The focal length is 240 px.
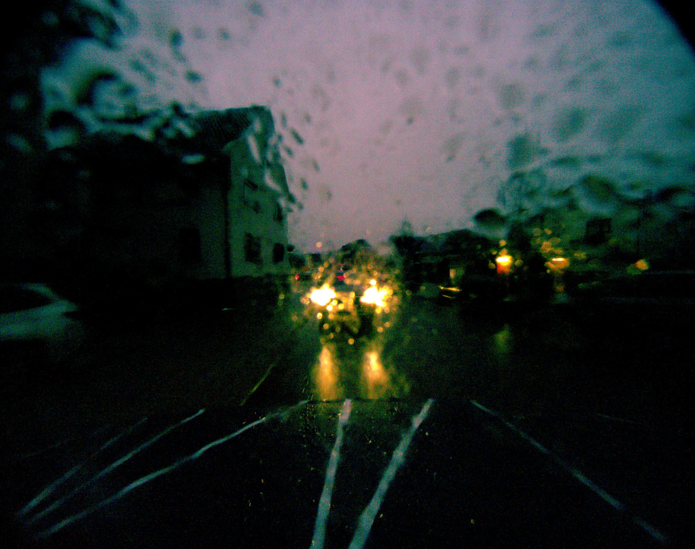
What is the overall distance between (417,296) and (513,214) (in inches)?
346

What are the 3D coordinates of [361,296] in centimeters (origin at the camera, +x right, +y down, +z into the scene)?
(36, 57, 711)

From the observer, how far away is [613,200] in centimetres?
2147

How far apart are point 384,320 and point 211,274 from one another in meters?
7.81

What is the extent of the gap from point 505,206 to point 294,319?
8798 millimetres

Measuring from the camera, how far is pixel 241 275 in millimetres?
11535

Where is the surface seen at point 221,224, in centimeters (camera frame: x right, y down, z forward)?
(-558, -230, 1066)

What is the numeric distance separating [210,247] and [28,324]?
8.05m

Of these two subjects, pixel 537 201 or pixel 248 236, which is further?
pixel 248 236

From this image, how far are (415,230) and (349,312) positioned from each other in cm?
1734

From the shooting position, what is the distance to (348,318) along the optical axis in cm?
711

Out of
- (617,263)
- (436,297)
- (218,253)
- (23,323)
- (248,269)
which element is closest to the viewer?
(23,323)

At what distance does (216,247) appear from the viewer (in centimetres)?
1070

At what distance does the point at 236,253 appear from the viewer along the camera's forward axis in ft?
36.4

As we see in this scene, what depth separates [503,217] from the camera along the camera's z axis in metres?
9.56

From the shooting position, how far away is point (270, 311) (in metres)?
10.6

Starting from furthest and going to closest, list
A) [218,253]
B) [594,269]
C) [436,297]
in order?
[594,269], [436,297], [218,253]

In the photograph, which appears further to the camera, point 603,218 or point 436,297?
point 603,218

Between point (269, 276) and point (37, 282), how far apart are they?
10.4 m

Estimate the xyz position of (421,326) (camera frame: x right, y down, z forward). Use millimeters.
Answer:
(2223, 1507, 7522)

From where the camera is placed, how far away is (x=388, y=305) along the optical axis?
12258 millimetres

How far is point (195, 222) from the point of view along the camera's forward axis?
35.4ft

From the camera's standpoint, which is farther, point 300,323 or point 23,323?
point 300,323
